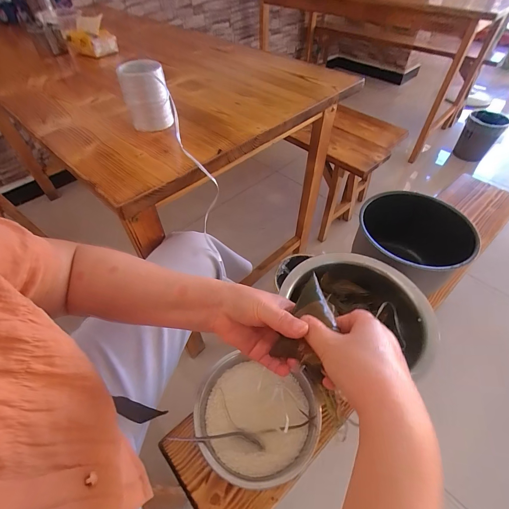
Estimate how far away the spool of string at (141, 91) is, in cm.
52.3
